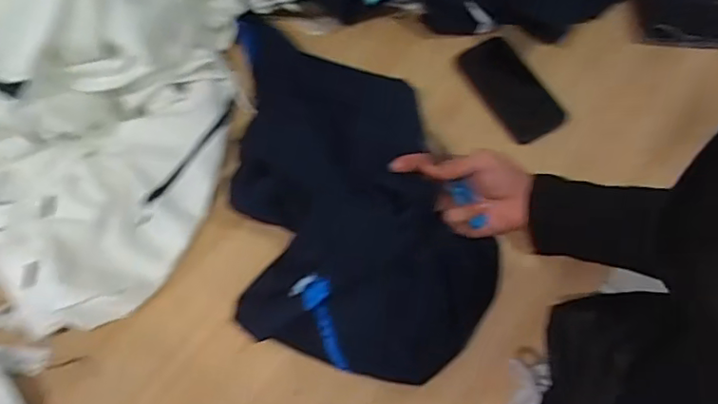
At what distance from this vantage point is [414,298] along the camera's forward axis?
57.7cm

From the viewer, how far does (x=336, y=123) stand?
66.9 centimetres

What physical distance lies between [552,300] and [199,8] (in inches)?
22.91

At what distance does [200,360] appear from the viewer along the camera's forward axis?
0.595 metres

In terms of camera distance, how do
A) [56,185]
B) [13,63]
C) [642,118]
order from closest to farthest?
[13,63] < [56,185] < [642,118]

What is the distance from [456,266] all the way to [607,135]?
0.267 meters

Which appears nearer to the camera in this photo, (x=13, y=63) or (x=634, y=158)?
(x=13, y=63)

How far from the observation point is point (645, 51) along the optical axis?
744mm

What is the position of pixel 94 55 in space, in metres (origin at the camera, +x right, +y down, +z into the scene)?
(-0.296, -0.163, 0.624)

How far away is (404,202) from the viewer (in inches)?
21.81

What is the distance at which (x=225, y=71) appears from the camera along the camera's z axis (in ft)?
2.357

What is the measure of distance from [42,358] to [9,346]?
0.044 metres

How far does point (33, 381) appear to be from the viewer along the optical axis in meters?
0.588

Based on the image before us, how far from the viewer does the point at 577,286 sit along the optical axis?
62.5 cm

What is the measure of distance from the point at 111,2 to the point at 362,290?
1.372ft

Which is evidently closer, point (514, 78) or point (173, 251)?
point (173, 251)

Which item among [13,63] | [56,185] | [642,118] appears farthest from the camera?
[642,118]

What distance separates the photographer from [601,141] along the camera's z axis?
2.285 ft

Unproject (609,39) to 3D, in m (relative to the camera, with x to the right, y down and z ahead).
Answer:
(0.332, -0.216, 0.757)

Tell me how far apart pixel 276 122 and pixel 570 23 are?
42.5 cm

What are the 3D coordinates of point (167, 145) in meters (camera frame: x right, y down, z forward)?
(-0.233, -0.068, 0.681)

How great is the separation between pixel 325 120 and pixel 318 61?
0.379 ft
